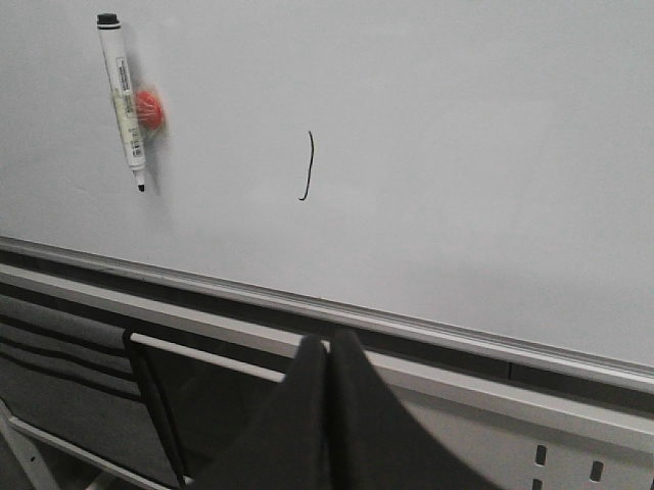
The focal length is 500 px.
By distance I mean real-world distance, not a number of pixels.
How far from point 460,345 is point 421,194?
0.395 feet

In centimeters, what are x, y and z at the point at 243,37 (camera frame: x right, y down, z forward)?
(-5.8, -13.2, 33.6)

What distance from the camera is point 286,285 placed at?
16.85 inches

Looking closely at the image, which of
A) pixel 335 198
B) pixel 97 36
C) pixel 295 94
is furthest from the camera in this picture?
pixel 97 36

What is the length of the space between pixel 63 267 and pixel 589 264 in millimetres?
545

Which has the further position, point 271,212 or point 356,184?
point 271,212

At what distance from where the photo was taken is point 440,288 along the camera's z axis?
36.1 centimetres

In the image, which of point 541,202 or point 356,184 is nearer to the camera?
point 541,202

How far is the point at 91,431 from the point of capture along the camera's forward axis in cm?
76.5

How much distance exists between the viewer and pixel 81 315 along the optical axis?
2.036 ft

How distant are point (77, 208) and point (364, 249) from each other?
1.029 feet

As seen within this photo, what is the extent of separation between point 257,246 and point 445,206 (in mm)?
168

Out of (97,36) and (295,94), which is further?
(97,36)

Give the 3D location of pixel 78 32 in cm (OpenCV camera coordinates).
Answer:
(-20.0, -16.0, 40.0)

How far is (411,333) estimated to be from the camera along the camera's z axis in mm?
388

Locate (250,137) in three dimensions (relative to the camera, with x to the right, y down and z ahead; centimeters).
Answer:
(-6.0, -7.2, 37.1)

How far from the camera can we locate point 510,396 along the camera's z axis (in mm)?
375

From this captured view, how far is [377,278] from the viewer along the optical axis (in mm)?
382

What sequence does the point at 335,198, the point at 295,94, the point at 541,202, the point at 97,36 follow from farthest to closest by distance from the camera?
the point at 97,36 > the point at 335,198 > the point at 295,94 > the point at 541,202

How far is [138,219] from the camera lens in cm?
47.4

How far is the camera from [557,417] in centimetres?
36.3

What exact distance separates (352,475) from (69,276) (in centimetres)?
61.0

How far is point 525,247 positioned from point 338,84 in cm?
15.9
